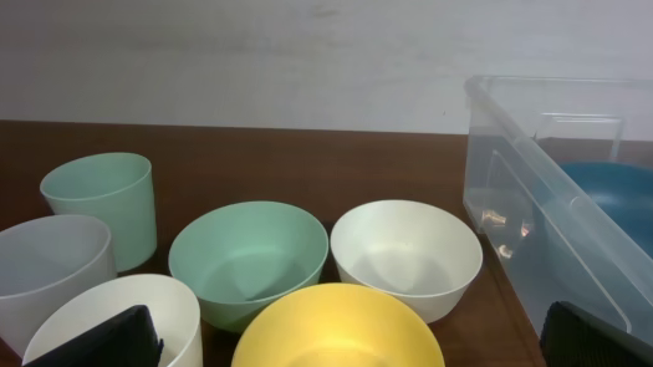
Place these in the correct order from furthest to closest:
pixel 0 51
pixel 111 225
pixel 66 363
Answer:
pixel 0 51
pixel 111 225
pixel 66 363

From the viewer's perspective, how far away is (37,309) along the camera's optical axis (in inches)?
9.10

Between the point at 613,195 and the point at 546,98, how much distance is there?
0.124 meters

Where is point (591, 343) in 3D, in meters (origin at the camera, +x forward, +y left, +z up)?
(0.074, -0.051, -0.031)

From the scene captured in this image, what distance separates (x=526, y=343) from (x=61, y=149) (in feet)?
1.962

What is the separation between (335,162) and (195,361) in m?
0.364

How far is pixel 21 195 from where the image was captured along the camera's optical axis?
46.4cm

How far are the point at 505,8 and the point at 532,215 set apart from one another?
36.4 centimetres

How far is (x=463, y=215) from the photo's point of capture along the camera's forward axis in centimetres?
43.4

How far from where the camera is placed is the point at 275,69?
1.920 ft

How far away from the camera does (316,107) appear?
61.1 cm

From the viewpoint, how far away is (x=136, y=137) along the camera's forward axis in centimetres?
60.0

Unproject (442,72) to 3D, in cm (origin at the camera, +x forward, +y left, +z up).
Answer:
(57.2, -16.7, 16.0)

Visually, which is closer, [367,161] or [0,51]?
[367,161]

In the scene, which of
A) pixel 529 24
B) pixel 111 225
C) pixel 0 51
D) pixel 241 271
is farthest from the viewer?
pixel 0 51

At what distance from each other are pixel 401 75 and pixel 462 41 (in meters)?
0.095

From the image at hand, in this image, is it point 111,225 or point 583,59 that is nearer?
point 111,225

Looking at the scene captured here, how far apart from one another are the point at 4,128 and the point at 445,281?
0.664 m

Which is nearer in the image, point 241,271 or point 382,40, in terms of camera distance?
point 241,271

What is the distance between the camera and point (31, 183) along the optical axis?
0.487 metres

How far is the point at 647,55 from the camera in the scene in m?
0.538

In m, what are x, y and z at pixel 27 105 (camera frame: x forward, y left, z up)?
(0.637, 0.449, 0.118)

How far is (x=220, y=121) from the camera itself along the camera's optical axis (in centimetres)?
63.3
